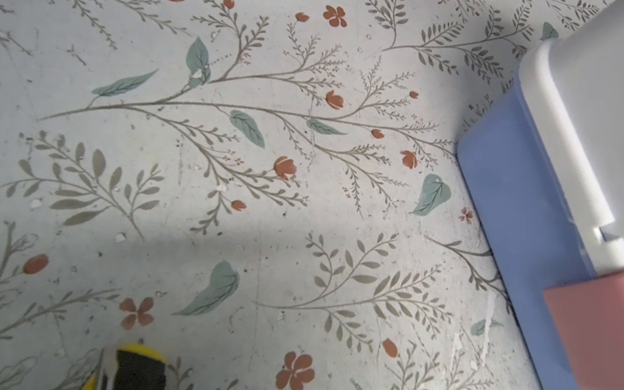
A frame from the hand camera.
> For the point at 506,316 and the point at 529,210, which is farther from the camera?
the point at 506,316
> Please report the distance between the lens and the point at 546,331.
174 mm
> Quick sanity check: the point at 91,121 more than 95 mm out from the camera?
yes
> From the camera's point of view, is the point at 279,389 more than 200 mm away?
no
